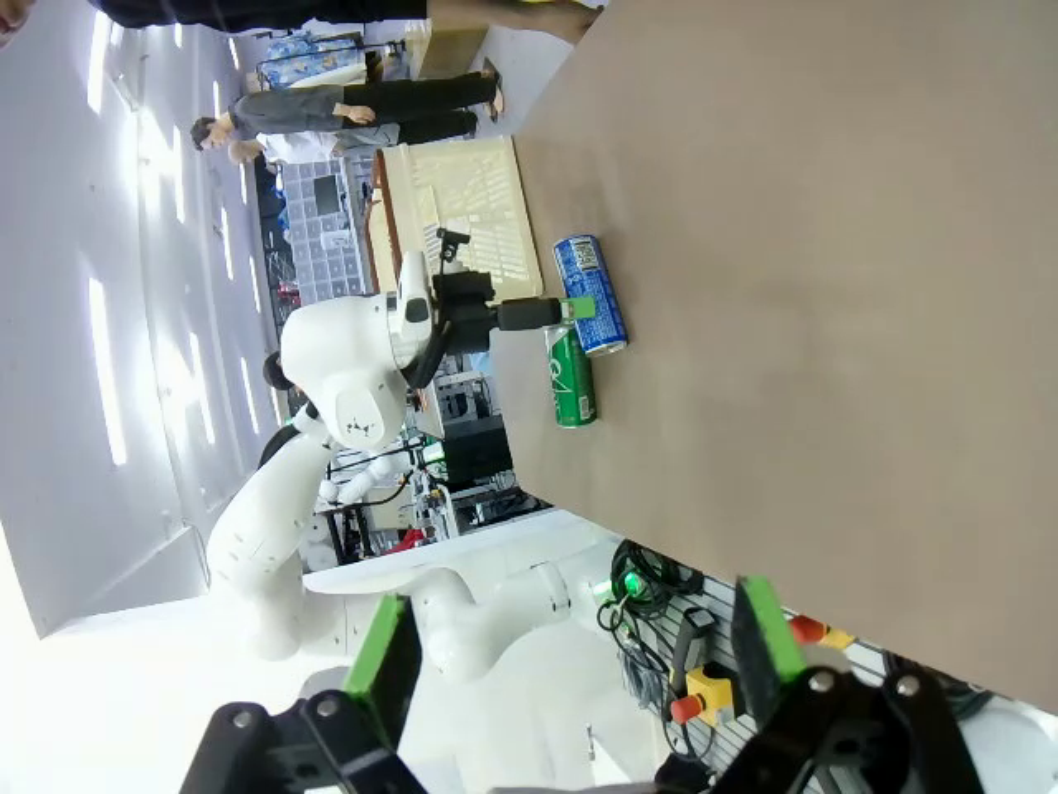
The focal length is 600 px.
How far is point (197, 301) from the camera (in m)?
4.801
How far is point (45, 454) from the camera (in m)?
1.934
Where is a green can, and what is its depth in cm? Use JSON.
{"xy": [567, 392], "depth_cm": 73.5}
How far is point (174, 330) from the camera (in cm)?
403.3
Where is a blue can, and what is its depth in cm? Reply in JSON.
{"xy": [579, 255], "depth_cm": 63.2}
